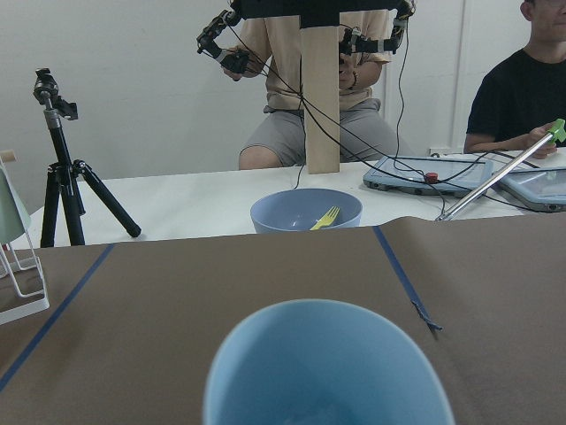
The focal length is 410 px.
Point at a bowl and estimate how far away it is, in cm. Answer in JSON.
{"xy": [294, 210], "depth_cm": 79.3}
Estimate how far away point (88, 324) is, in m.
0.44
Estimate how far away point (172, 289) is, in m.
0.50
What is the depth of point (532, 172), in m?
1.01
